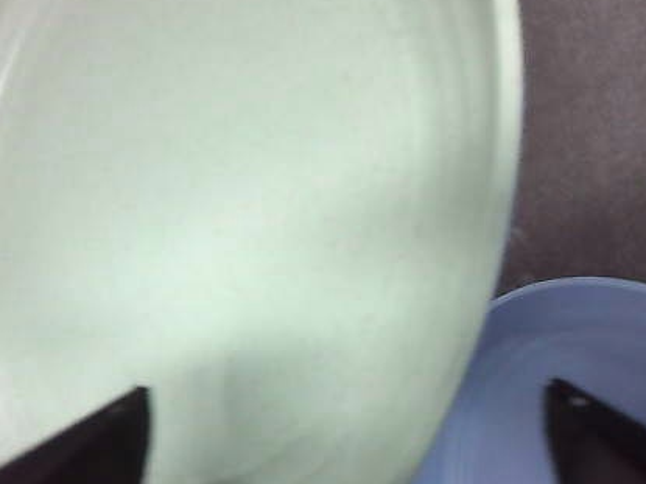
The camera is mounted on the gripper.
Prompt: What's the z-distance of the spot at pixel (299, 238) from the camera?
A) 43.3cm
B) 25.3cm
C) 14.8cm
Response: C

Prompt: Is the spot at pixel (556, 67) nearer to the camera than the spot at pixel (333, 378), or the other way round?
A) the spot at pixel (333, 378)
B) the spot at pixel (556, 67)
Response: A

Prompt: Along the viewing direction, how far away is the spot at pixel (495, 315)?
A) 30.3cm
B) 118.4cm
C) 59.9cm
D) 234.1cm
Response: A

